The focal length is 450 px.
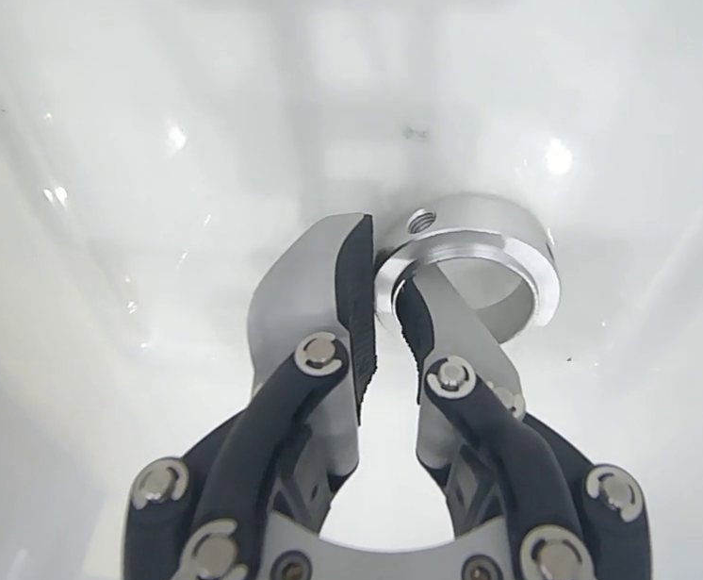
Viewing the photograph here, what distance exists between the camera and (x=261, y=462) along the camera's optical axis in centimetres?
7.5

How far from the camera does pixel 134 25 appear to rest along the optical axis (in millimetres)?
87

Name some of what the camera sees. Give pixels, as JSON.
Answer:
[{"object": "metal ring", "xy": [471, 237]}]

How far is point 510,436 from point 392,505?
20.8 centimetres

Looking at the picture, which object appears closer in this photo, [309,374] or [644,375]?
[309,374]

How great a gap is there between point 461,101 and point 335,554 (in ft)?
0.280

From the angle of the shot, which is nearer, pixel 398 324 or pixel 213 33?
pixel 213 33

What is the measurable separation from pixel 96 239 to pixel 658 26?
0.472 feet

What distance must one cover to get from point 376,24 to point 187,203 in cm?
6.5

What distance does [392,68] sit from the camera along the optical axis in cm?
8.8

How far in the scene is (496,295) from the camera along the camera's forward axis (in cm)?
12.7

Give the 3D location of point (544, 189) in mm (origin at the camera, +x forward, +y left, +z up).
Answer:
(105, -47, 24)

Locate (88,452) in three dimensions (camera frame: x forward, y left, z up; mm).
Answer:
(232, 130, -80)

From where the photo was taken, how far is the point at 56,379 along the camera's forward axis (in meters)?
0.186

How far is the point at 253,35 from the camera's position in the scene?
0.086 meters

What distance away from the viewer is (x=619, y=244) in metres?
0.115

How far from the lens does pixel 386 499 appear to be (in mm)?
253

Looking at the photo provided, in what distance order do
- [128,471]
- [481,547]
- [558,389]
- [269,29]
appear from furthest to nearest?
[128,471] → [558,389] → [269,29] → [481,547]
